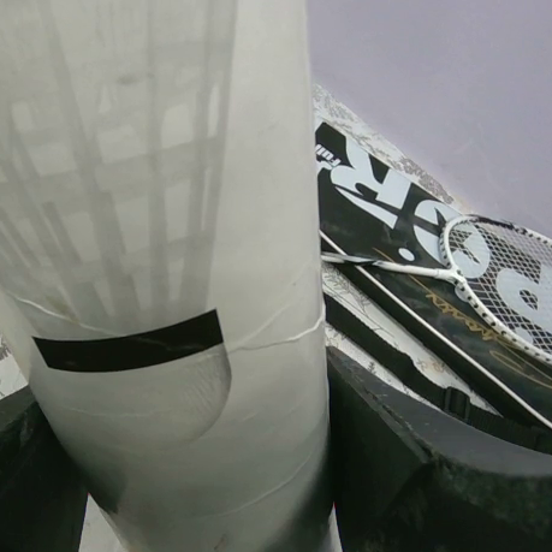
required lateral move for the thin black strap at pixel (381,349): Right
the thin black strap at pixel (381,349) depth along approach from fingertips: 0.140 m
